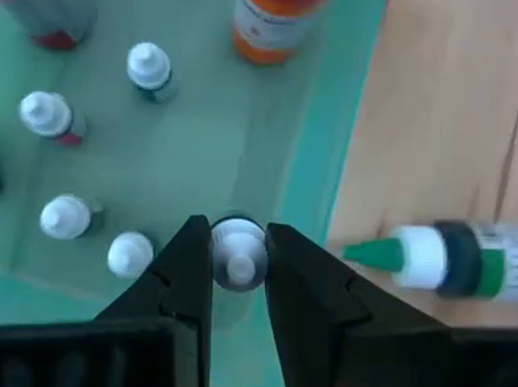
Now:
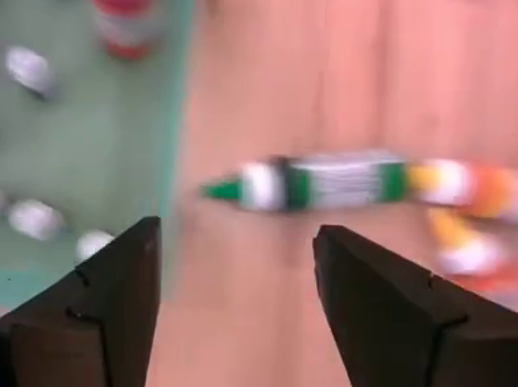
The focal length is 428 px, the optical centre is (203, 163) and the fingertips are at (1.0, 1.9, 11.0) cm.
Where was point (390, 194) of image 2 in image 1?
out of view
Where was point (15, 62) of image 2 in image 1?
[129, 53]
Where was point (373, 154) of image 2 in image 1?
out of view
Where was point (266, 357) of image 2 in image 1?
out of view
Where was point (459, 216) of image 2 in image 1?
out of view
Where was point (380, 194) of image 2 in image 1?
out of view
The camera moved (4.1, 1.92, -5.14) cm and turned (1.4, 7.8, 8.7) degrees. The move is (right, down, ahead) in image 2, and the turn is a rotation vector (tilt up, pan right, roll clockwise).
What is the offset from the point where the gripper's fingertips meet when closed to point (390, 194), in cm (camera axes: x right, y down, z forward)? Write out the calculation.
Match in image 1: out of view, so can't triangulate
Estimated depth ≈ 24.4 cm
Right of the camera = (x - centre x) · depth / focal length = (390 - 203) · 24.4 / 428 = 10.7 cm
Down from the camera = (y - centre y) · depth / focal length = (194 - 163) · 24.4 / 428 = 1.8 cm
Offset = (right, down, depth) - fingertips = (10.7, 1.8, 24.4) - (1.0, 1.9, 11.0) = (9.7, -0.1, 13.4) cm
Between the fingers? no
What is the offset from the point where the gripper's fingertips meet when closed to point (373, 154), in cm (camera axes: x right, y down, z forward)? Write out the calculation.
Match in image 1: out of view, so can't triangulate
Estimated depth ≈ 25.1 cm
Right of the camera = (x - centre x) · depth / focal length = (373 - 203) · 25.1 / 428 = 10.0 cm
Down from the camera = (y - centre y) · depth / focal length = (154 - 163) · 25.1 / 428 = -0.5 cm
Offset = (right, down, depth) - fingertips = (10.0, -0.5, 25.1) - (1.0, 1.9, 11.0) = (9.0, -2.4, 14.1) cm
Between the fingers? no
